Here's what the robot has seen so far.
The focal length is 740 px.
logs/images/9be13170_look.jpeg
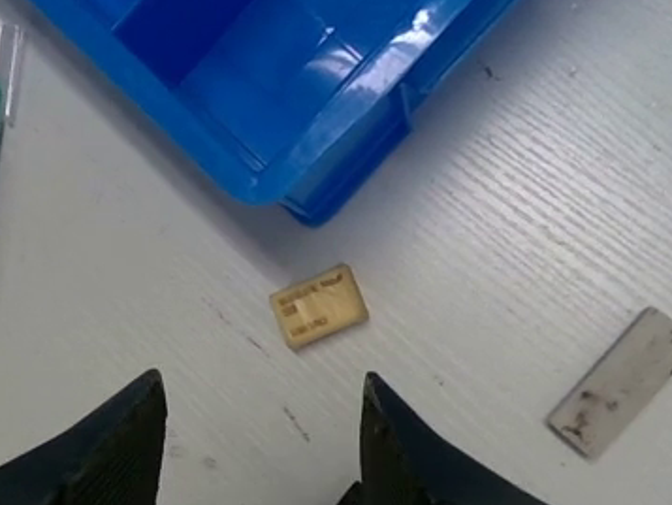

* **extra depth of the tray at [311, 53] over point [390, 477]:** 0.201 m
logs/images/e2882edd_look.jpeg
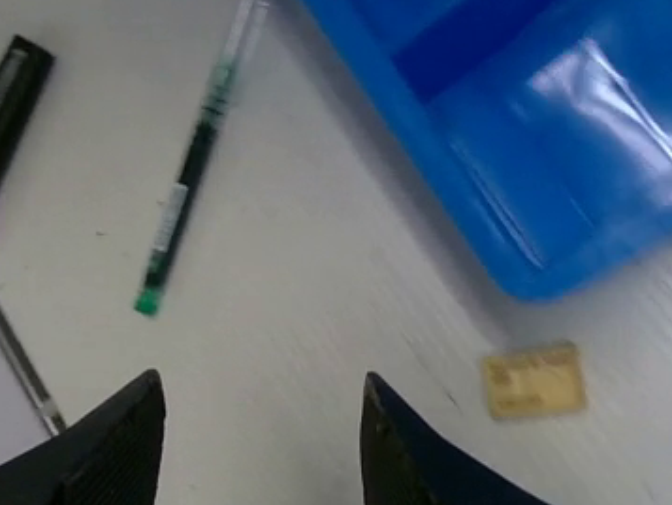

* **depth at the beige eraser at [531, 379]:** 0.257 m
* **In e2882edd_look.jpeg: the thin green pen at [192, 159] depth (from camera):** 0.314 m
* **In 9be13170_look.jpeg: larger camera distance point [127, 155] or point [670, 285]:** Point [127, 155]
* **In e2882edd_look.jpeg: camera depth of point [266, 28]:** 0.315 m
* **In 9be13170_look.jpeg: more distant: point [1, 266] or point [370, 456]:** Point [1, 266]
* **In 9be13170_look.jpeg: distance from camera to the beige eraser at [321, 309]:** 0.279 m
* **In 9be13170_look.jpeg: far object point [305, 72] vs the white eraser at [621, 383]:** Point [305, 72]
